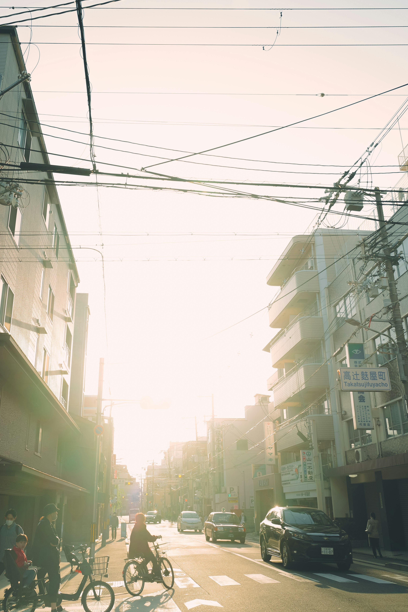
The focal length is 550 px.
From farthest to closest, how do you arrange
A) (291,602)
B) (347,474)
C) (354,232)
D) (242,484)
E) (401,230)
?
(242,484) → (354,232) → (347,474) → (401,230) → (291,602)

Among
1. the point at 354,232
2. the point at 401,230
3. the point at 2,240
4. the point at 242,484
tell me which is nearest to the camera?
the point at 2,240

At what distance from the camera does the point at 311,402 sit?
119ft

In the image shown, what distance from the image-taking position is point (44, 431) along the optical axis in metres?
25.8

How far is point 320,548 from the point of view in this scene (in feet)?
48.6

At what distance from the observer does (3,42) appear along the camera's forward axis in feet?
56.3

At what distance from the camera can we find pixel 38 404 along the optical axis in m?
22.2

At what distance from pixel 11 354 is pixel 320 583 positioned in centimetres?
964

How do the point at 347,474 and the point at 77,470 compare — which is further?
the point at 77,470

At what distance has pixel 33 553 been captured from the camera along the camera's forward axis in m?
9.13

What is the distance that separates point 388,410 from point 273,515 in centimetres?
954

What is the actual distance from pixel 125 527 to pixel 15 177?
2505 cm

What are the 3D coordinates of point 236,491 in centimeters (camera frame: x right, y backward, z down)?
(351, -6083, 2007)

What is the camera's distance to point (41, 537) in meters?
9.22

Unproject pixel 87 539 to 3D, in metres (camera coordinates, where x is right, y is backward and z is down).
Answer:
(-7.37, -35.23, 14.74)

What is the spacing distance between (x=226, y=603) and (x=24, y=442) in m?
12.9

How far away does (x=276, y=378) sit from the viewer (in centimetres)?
4327

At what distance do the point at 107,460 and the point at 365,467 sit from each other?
37700mm

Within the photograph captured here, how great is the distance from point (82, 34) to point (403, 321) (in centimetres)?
1882

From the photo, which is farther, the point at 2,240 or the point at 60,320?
the point at 60,320

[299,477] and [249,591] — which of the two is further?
[299,477]

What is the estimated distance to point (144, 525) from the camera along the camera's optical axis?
11682 millimetres

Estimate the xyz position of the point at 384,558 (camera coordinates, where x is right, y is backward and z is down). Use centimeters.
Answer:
(640, -2020, 894)
